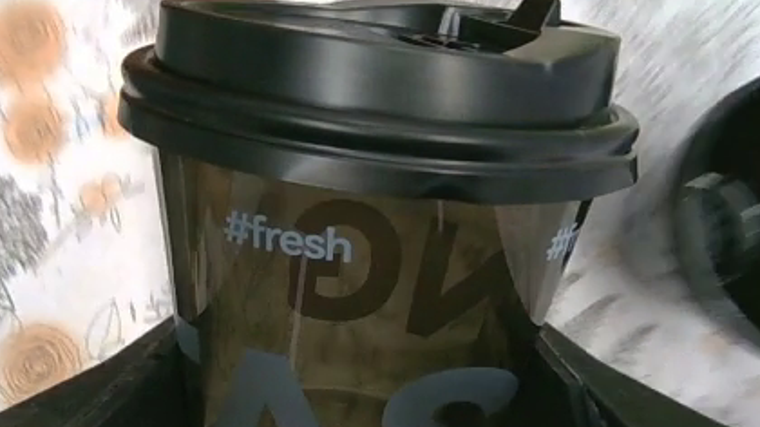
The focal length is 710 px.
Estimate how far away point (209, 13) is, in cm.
9.2
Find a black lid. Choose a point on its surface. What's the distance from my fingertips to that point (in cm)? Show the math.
Where the fingertips would meet: pixel (355, 322), depth ≈ 14.9 cm
Black lid: pixel (411, 96), depth ≈ 8.7 cm
Forward = object depth − fingertip depth = 8.7 − 14.9 = -6.2 cm
Right of the fingertips ≈ 0.7 cm
Down from the fingertips ≈ -3.5 cm
Straight-line distance = √(forward² + right² + down²) = √((-6.2)² + 0.7² + (-3.5)²) = 7.2 cm
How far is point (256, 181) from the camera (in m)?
0.095
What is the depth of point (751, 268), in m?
0.283
